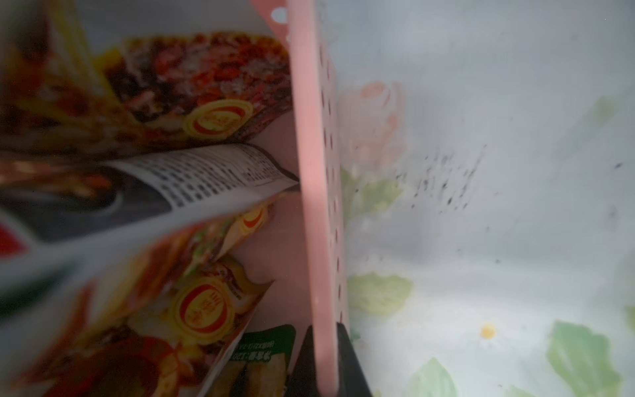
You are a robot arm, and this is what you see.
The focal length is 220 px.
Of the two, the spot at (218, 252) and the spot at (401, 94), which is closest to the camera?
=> The spot at (218, 252)
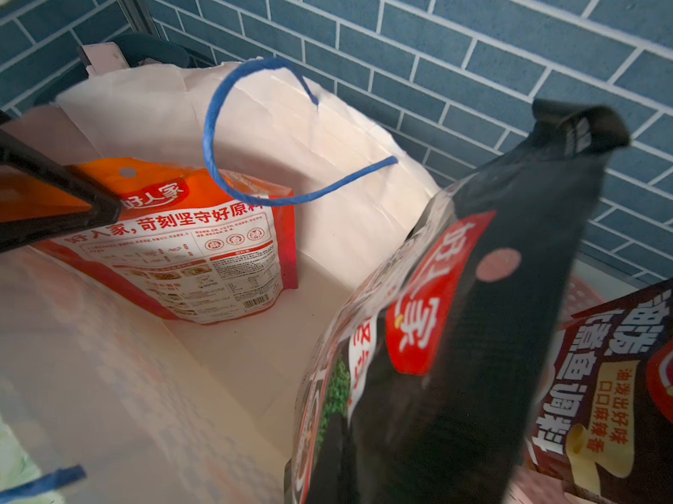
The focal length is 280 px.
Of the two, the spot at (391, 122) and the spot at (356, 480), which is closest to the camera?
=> The spot at (356, 480)
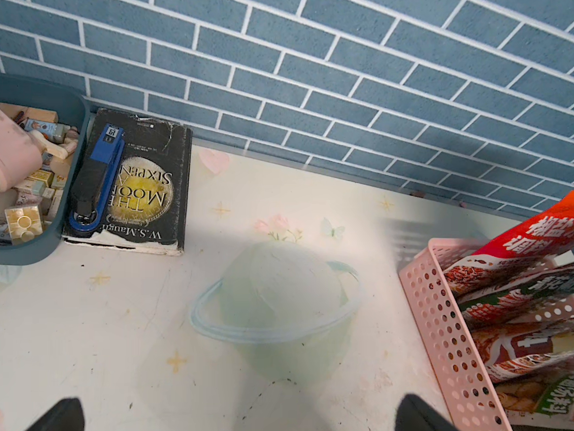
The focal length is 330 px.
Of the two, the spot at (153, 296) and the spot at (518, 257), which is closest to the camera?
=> The spot at (153, 296)
